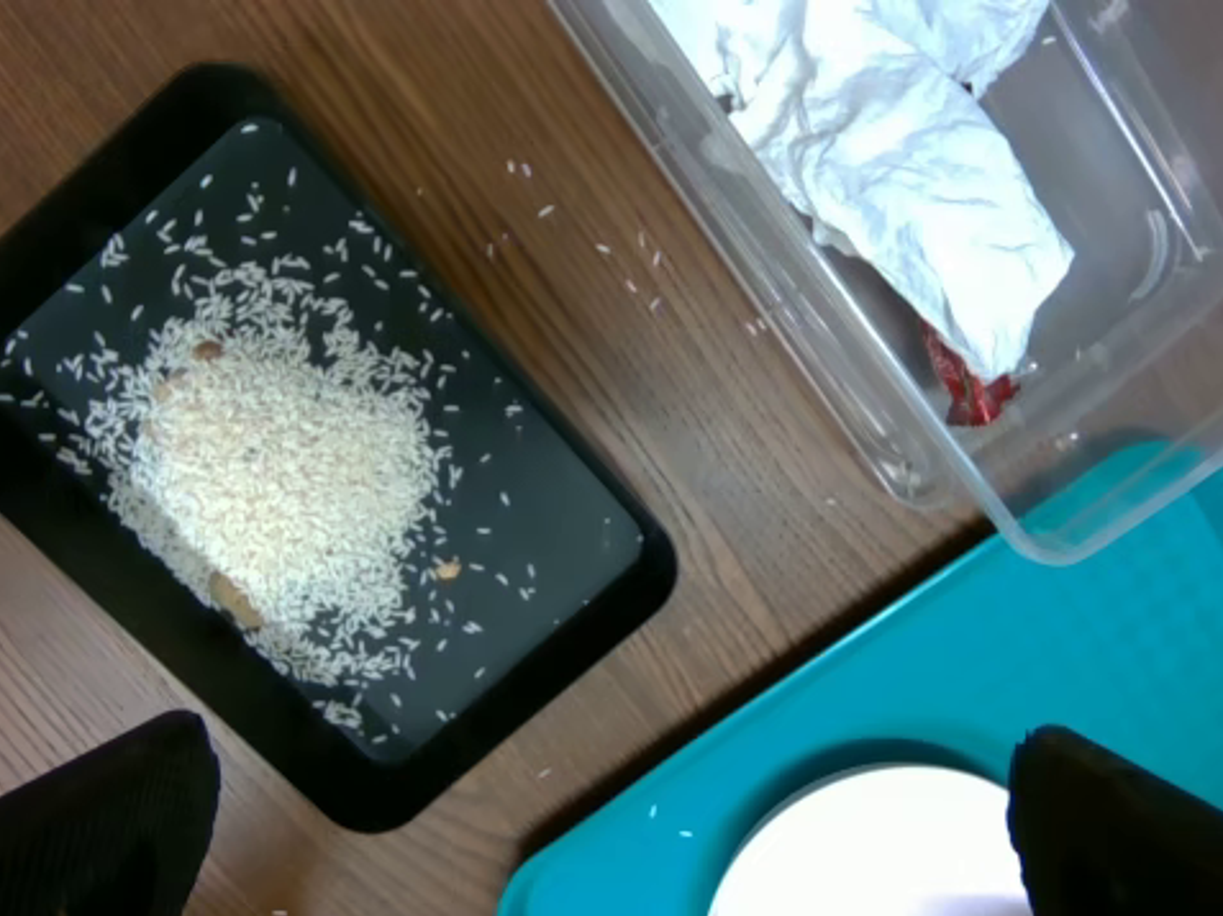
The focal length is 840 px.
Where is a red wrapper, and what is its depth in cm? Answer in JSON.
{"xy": [978, 398], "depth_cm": 33.1}
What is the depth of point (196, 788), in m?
0.091
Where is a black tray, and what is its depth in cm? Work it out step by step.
Position in the image: (573, 529)
Endpoints: (41, 203), (517, 727)
Size in the image = sqrt((517 - 41)**2 + (727 - 203)**2) = 708 px
Physical size ~ 28.5 cm
Distance = focal length * physical size / size in the image = 840 * 28.5 / 708 = 33.8 cm
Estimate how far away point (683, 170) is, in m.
0.350
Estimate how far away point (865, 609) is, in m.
0.395
